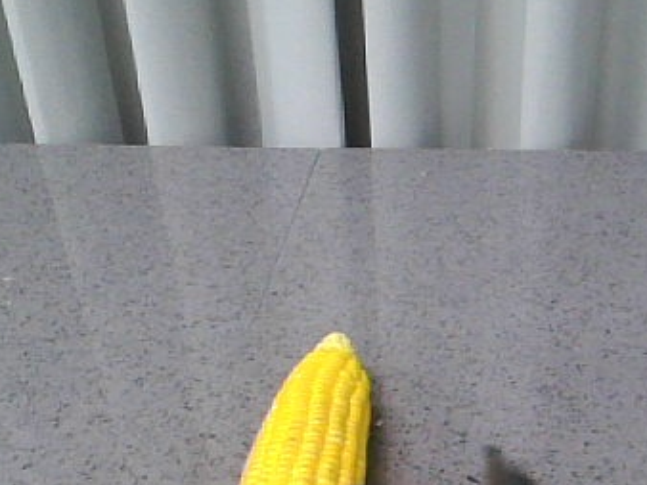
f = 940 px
[request] At what distance from the camera does the spot at pixel 253,190 appear?
[reply] 67.8 centimeters
[request] Range to the spot at pixel 138,104?
[reply] 77.7 centimeters
[request] I want to know how far the spot at pixel 257,144 is from the spot at pixel 138,104.
[reply] 9.7 centimeters
[request] Please compute the straight-line distance between the spot at pixel 339,405 and the spot at pixel 358,56.
[reply] 39.2 centimeters
[request] How far are the spot at pixel 71,336 and the spot at pixel 253,190 from each other?
[reply] 19.5 centimeters
[request] Let me know the depth of the spot at pixel 71,336.
[reply] 52.7 centimeters
[request] Depth estimate for the spot at pixel 257,144, please.
[reply] 78.5 centimeters
